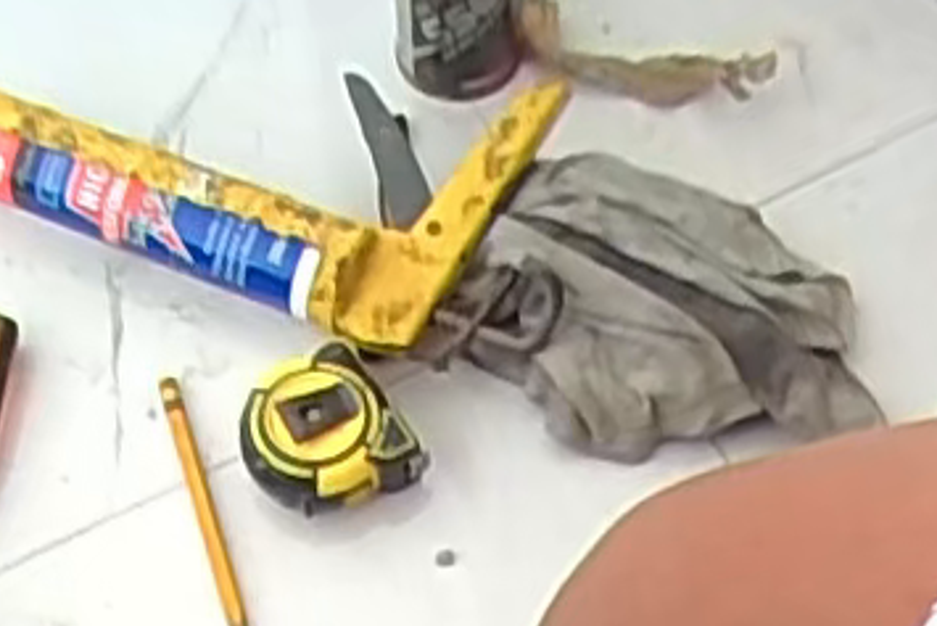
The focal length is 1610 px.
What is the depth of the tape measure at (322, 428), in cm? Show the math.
Edge pixels: (290, 360), (390, 494)
Real span ~ 7.7 cm
Span in pixels = sqrt((390 - 290)**2 + (494 - 360)**2) = 167 px
Distance from the camera = focal length * real span / span in pixels = 1610 * 7.7 / 167 = 74.2 cm
